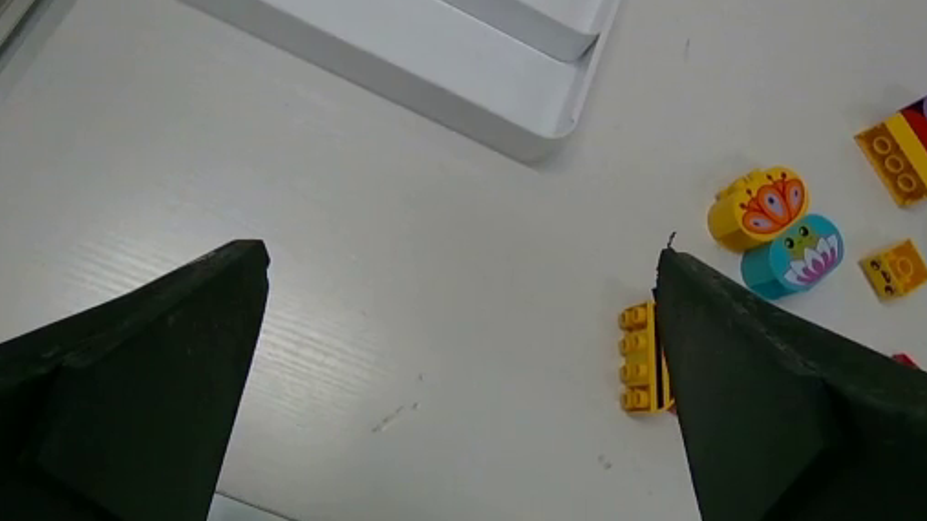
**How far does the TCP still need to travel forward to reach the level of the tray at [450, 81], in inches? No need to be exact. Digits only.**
10

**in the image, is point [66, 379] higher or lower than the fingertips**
lower

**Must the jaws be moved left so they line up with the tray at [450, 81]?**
yes

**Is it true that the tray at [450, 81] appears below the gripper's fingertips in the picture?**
no

